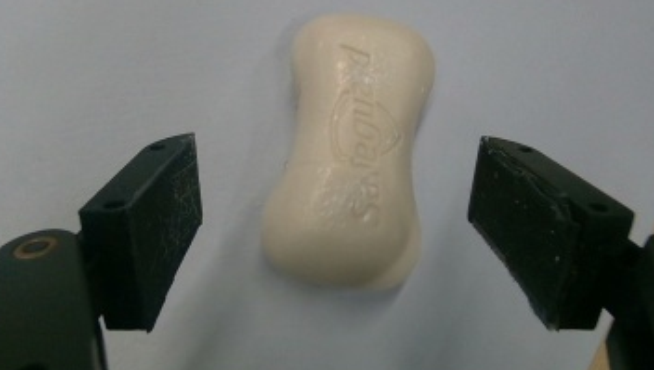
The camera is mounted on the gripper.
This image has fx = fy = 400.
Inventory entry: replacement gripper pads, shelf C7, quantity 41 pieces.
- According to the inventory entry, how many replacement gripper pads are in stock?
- The entry lists 41 pieces of replacement gripper pads.
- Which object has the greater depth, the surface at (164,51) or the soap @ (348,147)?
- The surface at (164,51).
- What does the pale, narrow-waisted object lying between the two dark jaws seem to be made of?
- It seems to be made of soap.
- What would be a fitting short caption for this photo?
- Soap bar between gripper jaws
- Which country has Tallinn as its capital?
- Estonia
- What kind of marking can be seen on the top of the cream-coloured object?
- It has raised or pressed-in lettering running along its length.
